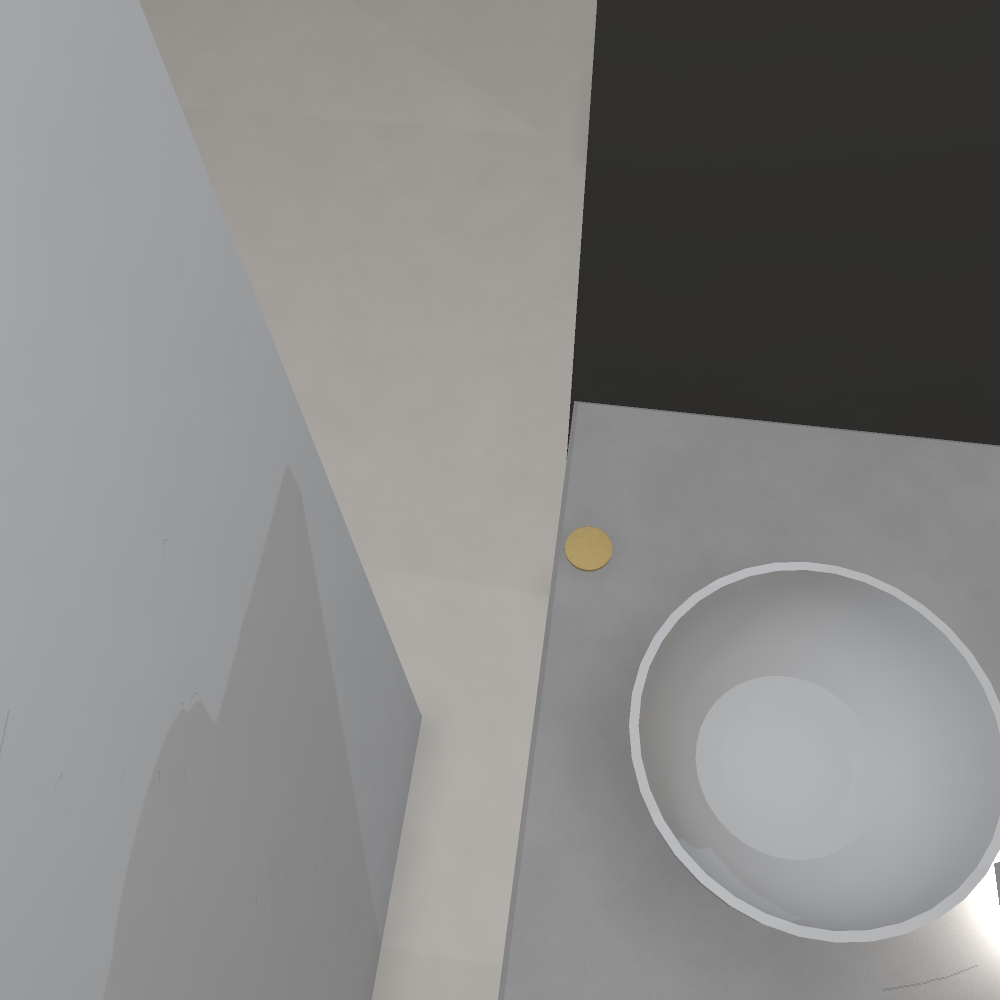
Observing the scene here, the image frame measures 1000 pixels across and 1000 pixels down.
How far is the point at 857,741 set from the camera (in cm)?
34.6

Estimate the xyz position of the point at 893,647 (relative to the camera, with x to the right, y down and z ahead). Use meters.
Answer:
(0.135, 0.051, 0.338)

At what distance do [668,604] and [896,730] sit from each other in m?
0.090

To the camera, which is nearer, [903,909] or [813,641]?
[903,909]

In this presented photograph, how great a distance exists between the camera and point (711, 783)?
0.341 m

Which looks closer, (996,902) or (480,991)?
(996,902)

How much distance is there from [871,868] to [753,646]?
0.265 feet

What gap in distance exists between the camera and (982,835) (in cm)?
29.6

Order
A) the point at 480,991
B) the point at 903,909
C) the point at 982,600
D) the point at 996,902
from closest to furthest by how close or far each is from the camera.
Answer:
the point at 903,909
the point at 996,902
the point at 982,600
the point at 480,991

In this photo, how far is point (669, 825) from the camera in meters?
0.311

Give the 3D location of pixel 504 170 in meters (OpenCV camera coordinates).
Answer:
(0.006, -0.454, 1.354)

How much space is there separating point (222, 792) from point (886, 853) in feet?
0.890

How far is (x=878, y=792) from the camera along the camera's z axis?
33.7 centimetres

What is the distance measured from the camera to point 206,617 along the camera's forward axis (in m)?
0.388

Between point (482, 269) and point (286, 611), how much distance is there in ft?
2.834

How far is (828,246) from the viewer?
0.539 m

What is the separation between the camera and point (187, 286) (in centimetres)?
33.6
